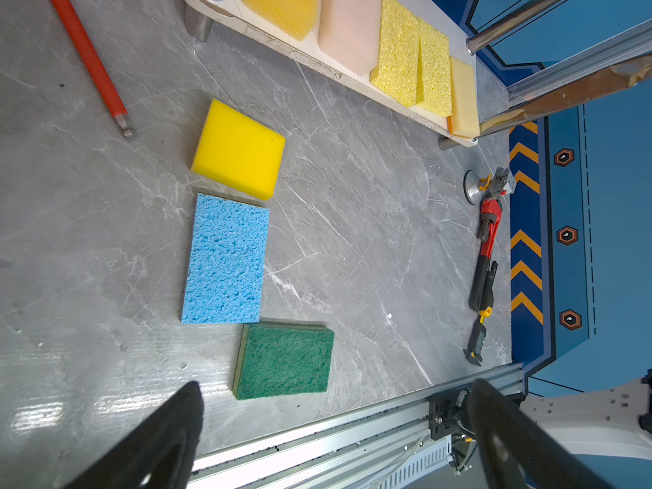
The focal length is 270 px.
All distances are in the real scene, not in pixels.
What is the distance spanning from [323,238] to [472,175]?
1.425 ft

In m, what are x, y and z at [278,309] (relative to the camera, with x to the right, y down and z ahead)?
(-0.058, 0.075, 0.344)

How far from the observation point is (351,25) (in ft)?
0.994

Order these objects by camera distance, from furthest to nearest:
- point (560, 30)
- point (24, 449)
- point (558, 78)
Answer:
point (558, 78)
point (560, 30)
point (24, 449)

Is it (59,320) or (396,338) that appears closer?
(59,320)

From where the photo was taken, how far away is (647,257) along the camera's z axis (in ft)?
1.852

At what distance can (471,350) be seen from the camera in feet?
1.882

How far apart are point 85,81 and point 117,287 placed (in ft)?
0.564

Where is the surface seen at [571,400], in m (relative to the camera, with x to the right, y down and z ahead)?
(0.320, 0.189, 0.346)

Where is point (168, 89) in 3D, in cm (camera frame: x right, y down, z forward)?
(-16.0, -14.8, 28.4)

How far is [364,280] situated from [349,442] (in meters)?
0.216

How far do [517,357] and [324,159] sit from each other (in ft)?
2.476

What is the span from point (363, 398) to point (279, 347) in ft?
0.577

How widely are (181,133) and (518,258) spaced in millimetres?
859

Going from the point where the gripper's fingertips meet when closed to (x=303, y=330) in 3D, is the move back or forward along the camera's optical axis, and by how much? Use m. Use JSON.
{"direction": "forward", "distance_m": 0.245}

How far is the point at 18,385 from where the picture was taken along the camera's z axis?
22.0 cm

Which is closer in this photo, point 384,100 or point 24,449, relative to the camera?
point 24,449

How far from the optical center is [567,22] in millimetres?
598

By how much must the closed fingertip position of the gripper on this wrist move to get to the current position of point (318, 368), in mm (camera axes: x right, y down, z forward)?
(-12, 95, 252)

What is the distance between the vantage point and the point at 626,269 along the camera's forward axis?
589 millimetres

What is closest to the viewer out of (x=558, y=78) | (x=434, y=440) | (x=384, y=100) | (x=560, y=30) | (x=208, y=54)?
(x=208, y=54)

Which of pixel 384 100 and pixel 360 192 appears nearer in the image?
pixel 384 100

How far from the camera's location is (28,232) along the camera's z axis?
22.5cm

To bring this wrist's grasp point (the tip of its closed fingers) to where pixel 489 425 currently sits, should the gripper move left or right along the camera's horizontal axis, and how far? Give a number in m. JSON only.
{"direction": "right", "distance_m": 0.048}

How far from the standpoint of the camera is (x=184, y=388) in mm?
89

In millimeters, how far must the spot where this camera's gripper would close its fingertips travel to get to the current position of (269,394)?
251

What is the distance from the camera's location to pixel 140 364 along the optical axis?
263 mm
